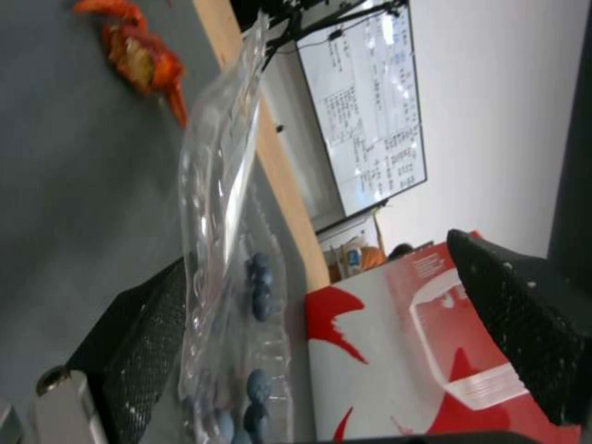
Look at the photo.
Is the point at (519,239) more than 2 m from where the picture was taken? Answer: yes
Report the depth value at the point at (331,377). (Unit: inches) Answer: 16.2 in
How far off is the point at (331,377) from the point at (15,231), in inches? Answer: 14.7 in
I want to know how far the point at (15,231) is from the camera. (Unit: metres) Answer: 0.108 m
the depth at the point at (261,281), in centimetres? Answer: 30.3 cm
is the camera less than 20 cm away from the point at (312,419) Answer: no
